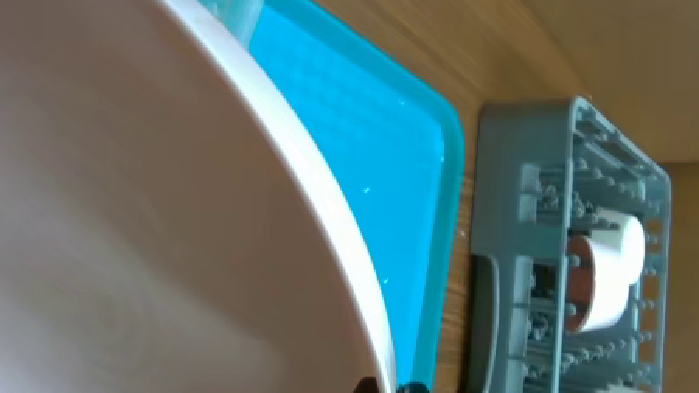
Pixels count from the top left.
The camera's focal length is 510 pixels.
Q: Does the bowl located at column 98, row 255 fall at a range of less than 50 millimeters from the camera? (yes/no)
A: no
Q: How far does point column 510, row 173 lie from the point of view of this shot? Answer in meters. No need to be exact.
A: approx. 0.51 meters
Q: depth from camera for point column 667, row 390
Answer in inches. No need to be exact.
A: approx. 38 inches
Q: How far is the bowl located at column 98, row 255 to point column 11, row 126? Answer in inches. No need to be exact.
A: approx. 1 inch
